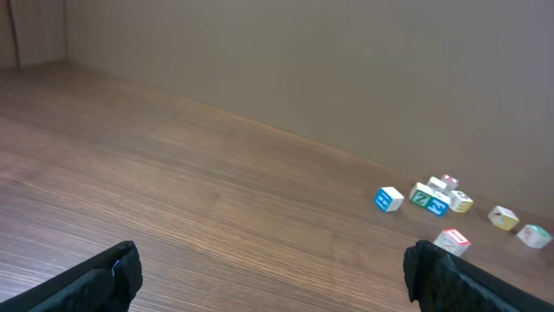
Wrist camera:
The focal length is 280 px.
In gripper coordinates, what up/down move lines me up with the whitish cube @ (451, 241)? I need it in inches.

The up/down move of the end effector in its own frame that lines it up with the whitish cube @ (451, 241) is 8.7 in down.

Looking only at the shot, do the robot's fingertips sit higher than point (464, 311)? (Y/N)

Y.

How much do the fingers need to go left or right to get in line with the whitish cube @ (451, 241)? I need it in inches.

Something like 10.1 in to the right.

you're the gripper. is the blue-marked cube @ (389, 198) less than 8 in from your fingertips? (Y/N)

N

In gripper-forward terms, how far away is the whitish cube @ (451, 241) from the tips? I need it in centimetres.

Roughly 24.3 cm.

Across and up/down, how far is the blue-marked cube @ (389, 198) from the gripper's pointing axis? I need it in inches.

Shift 7.4 in to the right and 7.7 in down.

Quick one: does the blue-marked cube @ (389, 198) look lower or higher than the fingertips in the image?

In the image, the blue-marked cube @ (389, 198) appears higher than the fingertips.

